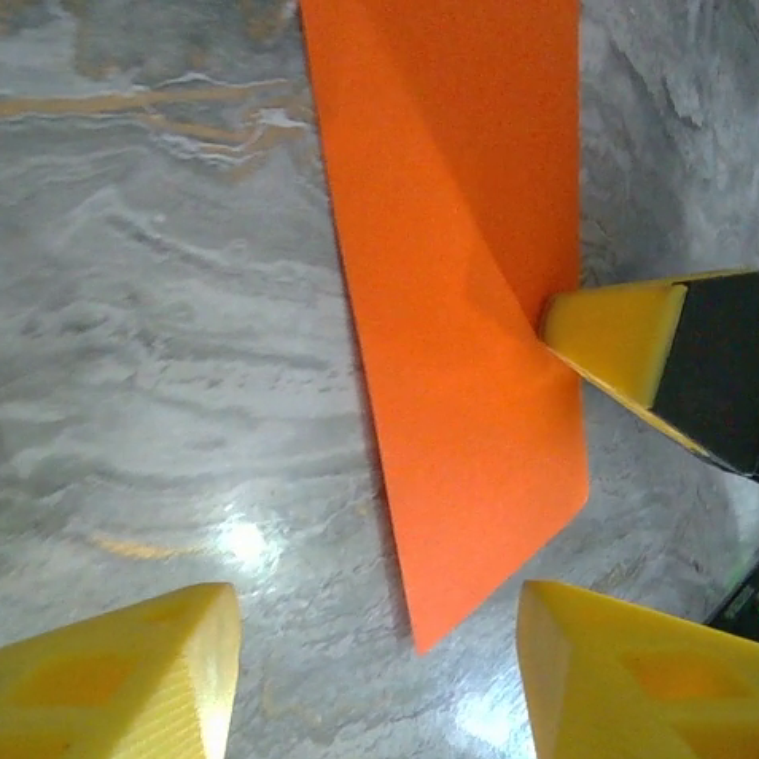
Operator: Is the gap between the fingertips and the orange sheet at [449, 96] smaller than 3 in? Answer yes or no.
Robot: no
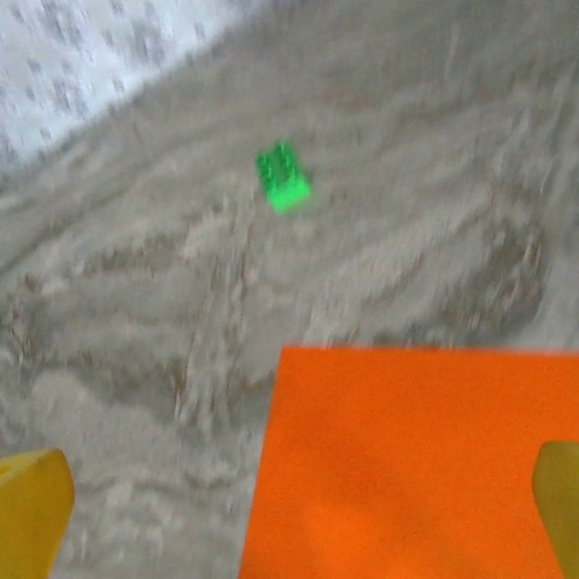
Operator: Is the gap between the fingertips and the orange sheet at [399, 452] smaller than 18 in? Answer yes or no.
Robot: yes
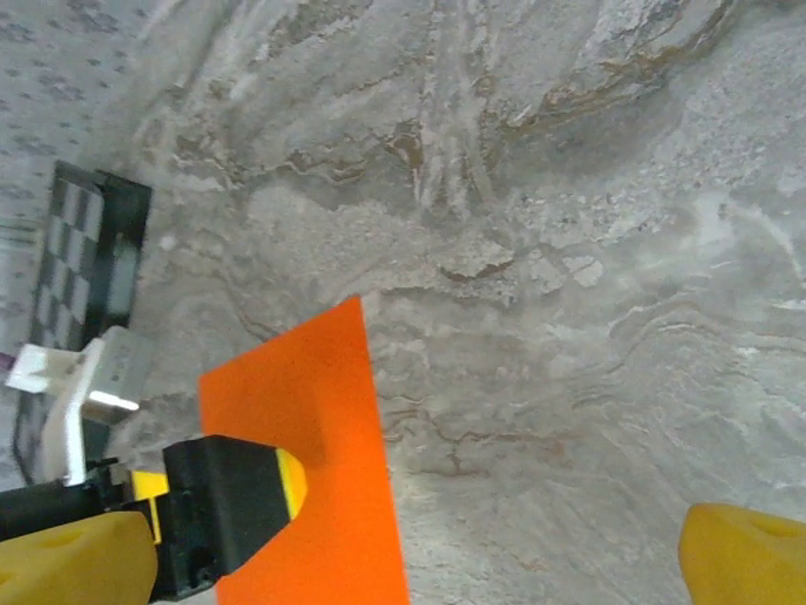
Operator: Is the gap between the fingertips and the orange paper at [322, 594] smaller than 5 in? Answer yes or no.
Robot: no
